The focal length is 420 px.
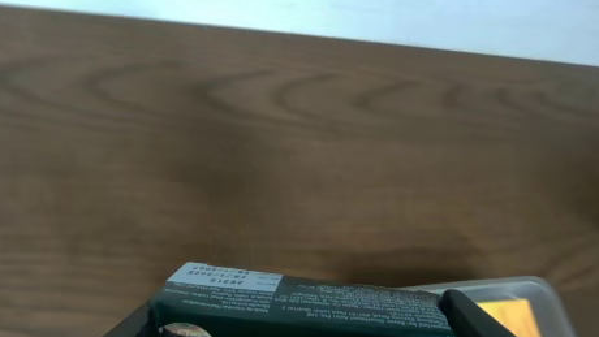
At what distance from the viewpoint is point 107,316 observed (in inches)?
13.50

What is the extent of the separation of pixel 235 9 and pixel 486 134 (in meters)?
0.360

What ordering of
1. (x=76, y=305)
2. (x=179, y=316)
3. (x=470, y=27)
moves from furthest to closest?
(x=470, y=27), (x=76, y=305), (x=179, y=316)

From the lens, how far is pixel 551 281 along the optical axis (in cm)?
48.2

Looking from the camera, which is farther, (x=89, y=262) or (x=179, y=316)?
(x=89, y=262)

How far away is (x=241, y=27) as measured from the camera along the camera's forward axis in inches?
20.79

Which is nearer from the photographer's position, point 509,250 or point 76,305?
point 76,305

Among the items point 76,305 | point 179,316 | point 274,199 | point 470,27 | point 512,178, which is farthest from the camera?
point 470,27

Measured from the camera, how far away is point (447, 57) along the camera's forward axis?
0.613m

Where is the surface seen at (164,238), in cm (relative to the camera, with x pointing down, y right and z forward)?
(6.4, -12.3, 38.6)

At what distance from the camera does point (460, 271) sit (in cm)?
45.6

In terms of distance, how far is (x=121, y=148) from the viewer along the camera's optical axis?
41.4 cm

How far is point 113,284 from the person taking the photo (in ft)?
1.167

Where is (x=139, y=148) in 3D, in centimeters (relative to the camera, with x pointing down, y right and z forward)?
(-1.9, -15.9, 41.9)

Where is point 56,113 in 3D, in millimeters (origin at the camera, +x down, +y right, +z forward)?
(-54, -240, 412)

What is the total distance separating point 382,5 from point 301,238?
0.307m

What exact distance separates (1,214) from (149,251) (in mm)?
127

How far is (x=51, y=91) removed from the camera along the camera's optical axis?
1.379 ft

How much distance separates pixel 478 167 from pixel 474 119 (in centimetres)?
7.6

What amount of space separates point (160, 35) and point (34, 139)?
183 mm

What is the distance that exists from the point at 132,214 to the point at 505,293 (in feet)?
1.097

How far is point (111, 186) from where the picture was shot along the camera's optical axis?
39.4 centimetres

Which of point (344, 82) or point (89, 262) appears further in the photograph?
point (344, 82)
